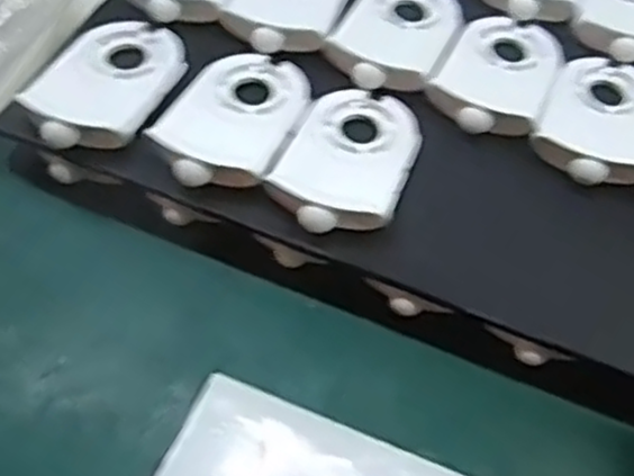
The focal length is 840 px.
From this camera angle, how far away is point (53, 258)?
0.423 m

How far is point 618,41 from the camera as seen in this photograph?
1.426 feet

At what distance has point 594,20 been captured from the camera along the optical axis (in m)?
0.442

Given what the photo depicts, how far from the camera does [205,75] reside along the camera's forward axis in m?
0.429

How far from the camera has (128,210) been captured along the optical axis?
0.434 metres

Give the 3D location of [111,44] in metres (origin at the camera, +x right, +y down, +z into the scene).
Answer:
(-0.107, -0.102, 0.444)

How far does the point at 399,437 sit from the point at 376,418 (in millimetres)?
15

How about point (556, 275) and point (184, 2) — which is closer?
point (556, 275)

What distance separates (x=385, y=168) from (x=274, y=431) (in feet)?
0.424

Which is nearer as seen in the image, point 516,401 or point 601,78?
point 516,401

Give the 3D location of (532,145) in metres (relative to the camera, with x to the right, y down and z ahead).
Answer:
(0.109, -0.047, 0.411)

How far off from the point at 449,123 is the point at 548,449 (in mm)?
162

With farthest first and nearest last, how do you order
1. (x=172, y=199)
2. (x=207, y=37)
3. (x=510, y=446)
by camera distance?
(x=207, y=37), (x=172, y=199), (x=510, y=446)

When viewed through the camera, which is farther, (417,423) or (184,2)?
(184,2)

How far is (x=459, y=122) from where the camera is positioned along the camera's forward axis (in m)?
0.412

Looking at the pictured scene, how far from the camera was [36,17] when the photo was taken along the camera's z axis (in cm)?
43.5

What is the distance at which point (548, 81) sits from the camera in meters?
0.429

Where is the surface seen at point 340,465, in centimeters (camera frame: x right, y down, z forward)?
(1.1, 9.3, 35.9)

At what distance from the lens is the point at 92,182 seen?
0.428m

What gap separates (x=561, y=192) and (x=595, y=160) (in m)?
0.024

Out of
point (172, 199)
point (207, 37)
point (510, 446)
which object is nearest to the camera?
point (510, 446)

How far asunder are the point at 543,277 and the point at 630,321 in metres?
0.044

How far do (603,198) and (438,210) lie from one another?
0.081 meters
